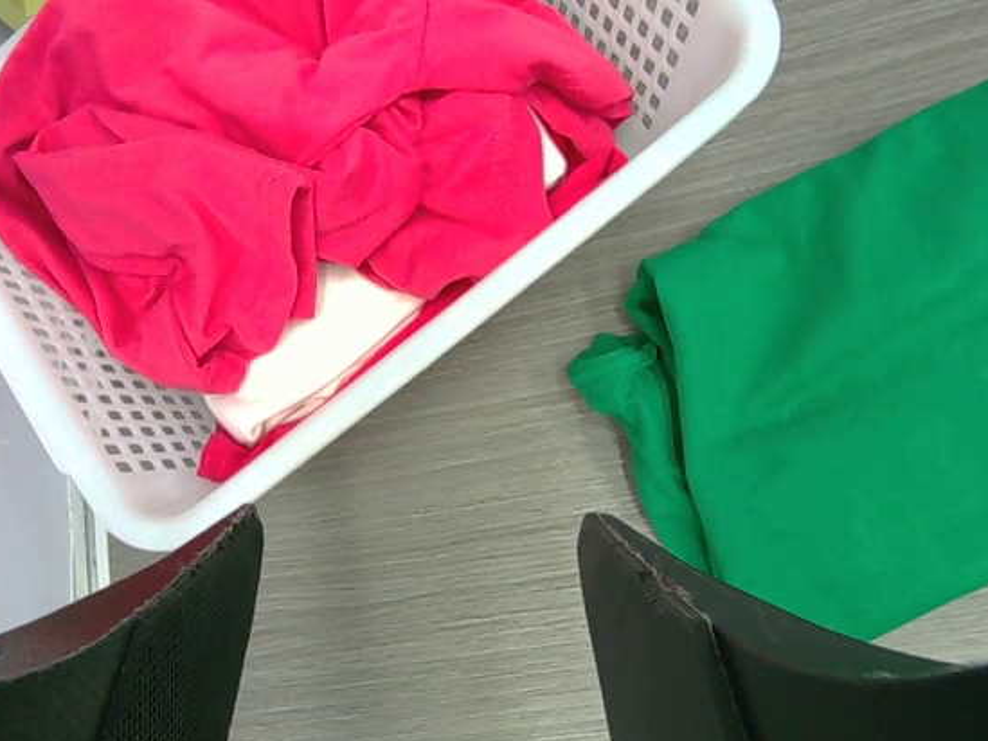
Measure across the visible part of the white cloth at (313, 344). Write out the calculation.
Physical span: about 10.3 cm
Endpoints: (228, 431), (375, 283)
Span in the image = sqrt((375 - 228)^2 + (431 - 283)^2) = 209 px
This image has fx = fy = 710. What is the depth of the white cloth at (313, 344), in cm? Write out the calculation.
Distance = focal length * physical span / span in the image = 710 * 10.3 / 209 = 35.0 cm
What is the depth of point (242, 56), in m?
0.314
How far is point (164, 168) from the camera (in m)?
0.309
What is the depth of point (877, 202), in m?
0.316
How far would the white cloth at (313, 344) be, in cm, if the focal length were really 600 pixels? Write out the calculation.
Distance = focal length * physical span / span in the image = 600 * 10.3 / 209 = 29.6 cm
